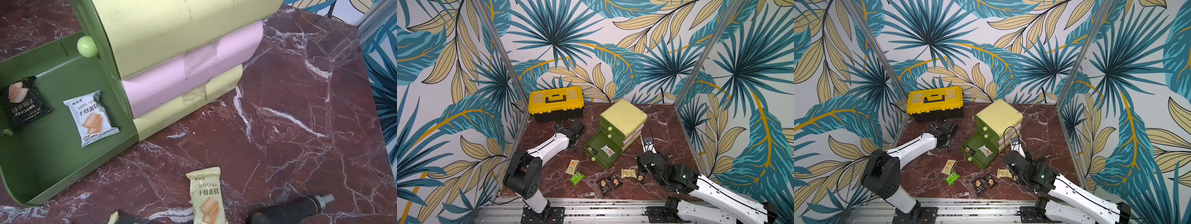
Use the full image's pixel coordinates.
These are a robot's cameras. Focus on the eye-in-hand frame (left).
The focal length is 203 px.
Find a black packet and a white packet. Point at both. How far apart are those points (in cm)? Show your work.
Black packet: pixel (23, 106), depth ≈ 30.3 cm
White packet: pixel (91, 118), depth ≈ 30.8 cm
Difference in the image plane ≈ 10.1 cm
Depth difference = 30.8 - 30.3 = 0.5 cm
Total distance = √(difference in the image plane² + depth difference²) = √(10.1² + 0.5²) = 10.1 cm
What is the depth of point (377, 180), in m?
0.361
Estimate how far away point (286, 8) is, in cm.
53.8
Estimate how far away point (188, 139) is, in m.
0.339
